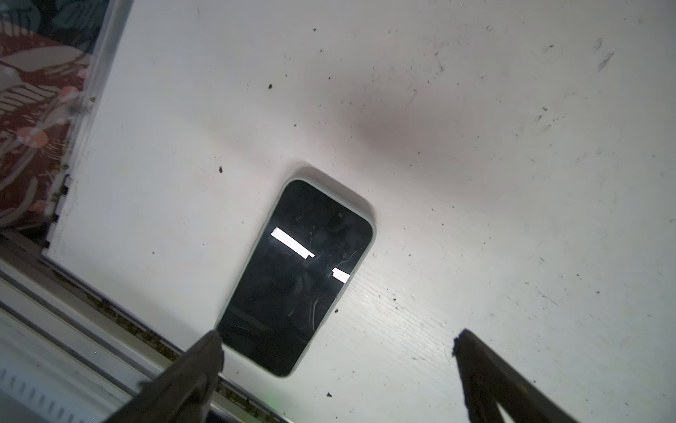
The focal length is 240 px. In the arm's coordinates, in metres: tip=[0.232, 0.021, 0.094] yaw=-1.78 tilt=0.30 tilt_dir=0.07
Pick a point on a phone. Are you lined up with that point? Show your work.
Phone: at (315, 240)
Where the gripper would land: (343, 261)
Error right in the image ~ -0.020 m
Error up in the image ~ 0.014 m
Image right, in the arm's axes = (cos(yaw), sin(yaw)) = (cos(-1.78), sin(-1.78)) = (-0.208, -0.978)
Image up, in the arm's axes = (-sin(yaw), cos(yaw)) = (0.978, -0.208)
Move = error right * image right + error up * image up = -0.020 * (-0.208, -0.978) + 0.014 * (0.978, -0.208) = (0.018, 0.017) m
Goal = tip + move = (0.232, 0.021) + (0.018, 0.017) = (0.250, 0.038) m
Length of the move = sqrt(0.018**2 + 0.017**2) = 0.025 m
Lined up (within 0.02 m)? 0.025 >= 0.02, so no
